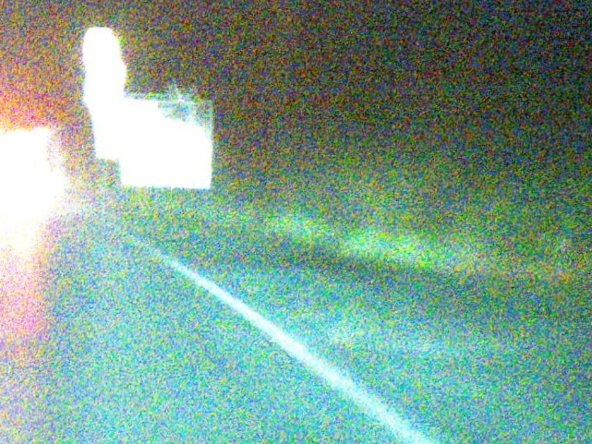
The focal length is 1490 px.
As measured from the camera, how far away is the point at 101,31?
41.0 meters

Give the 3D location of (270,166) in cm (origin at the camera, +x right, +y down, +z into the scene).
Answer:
(-57, -116, 3302)

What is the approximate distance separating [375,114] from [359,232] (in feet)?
14.8

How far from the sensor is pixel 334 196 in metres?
27.9

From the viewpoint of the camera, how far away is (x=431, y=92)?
25603 mm

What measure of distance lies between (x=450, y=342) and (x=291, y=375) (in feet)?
9.39

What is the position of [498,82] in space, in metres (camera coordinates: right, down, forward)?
(3.59, -2.40, 27.42)

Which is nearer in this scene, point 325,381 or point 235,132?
point 325,381

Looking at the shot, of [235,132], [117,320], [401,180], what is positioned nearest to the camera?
[117,320]

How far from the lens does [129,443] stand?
299 inches

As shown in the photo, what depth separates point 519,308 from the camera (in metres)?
16.7

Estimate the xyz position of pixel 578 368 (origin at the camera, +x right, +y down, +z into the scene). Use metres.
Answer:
(2.17, 1.07, 12.10)

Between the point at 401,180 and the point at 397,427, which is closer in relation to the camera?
the point at 397,427

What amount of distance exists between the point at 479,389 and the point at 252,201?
916 inches

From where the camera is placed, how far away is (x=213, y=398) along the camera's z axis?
9.04 meters

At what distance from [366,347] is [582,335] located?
311 cm

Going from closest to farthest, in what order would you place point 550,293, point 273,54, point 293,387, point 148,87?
1. point 293,387
2. point 550,293
3. point 148,87
4. point 273,54

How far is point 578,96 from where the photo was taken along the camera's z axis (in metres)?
25.4

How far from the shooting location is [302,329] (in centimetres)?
1231

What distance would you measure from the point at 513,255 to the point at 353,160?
293 inches

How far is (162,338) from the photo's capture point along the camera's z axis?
37.8 ft

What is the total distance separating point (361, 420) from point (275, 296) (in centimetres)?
626

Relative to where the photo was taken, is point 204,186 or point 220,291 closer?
point 220,291
